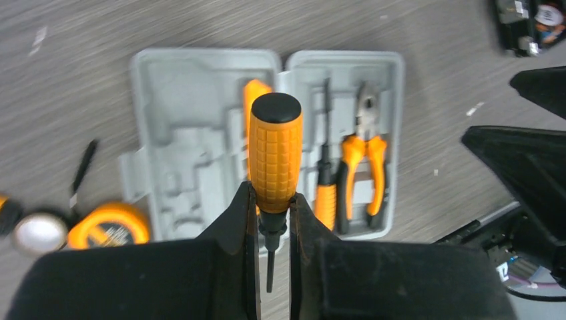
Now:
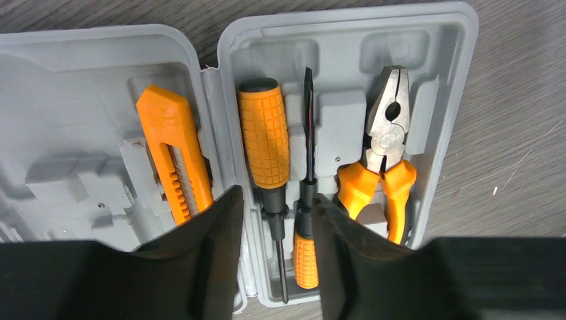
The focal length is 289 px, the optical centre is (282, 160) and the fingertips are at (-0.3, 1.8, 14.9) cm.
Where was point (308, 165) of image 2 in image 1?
[325, 134]
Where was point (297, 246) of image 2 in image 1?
[318, 193]
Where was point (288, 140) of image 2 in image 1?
[315, 117]
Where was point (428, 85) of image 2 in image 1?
[384, 92]
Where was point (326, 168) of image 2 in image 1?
[335, 137]
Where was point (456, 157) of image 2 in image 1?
[408, 144]
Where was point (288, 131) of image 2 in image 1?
[315, 111]
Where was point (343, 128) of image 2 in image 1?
[344, 112]
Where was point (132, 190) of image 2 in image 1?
[227, 142]
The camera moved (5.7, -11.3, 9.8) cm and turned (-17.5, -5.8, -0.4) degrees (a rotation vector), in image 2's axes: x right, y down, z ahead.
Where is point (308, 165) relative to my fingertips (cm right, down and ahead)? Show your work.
In image 1: (325, 134)
Lens distortion: small
With the camera's turn undone = (325, 134) rotated by (17.5, 5.8, 0.4) degrees = (361, 38)
Disparity in y = 38 − 165 = -127 px
Pixels from centre = 38 − 160 = -122 px
Depth = (focal length × move down − pixels from centre × move ahead) / disparity = (289 × (-11.3) − (-122) × 9.8) / (-127) = (-3265.7 − (-1195.6)) / (-127) = -2070.1 / (-127) = 16.3 cm
Right of the camera = (x − centre x) × depth / focal length = (308 − 282) × 16.3 / 289 = 1.5 cm
Down from the camera = (y − centre y) × depth / focal length = (165 − 160) × 16.3 / 289 = 0.3 cm
From the fingertips = (right, down, depth) − fingertips = (1.5, 0.3, 16.3) − (-0.3, 1.8, 14.9) = (1.8, -1.5, 1.4) cm
Between the fingers? no
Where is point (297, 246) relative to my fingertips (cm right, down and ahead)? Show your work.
In image 1: (318, 193)
Lens distortion: small
With the camera's turn undone = (318, 193) rotated by (17.5, 5.8, 0.4) degrees = (349, 104)
Disparity in y = 104 − 246 = -142 px
Pixels from centre = 104 − 160 = -56 px
Depth = (focal length × move down − pixels from centre × move ahead) / disparity = (289 × (-11.3) − (-56) × 9.8) / (-142) = (-3265.7 − (-548.8)) / (-142) = -2716.9 / (-142) = 19.1 cm
Right of the camera = (x − centre x) × depth / focal length = (297 − 282) × 19.1 / 289 = 1.0 cm
Down from the camera = (y − centre y) × depth / focal length = (246 − 160) × 19.1 / 289 = 5.7 cm
From the fingertips = (right, down, depth) − fingertips = (1.0, 5.7, 19.1) − (-0.3, 1.8, 14.9) = (1.3, 3.9, 4.2) cm
Between the fingers? no
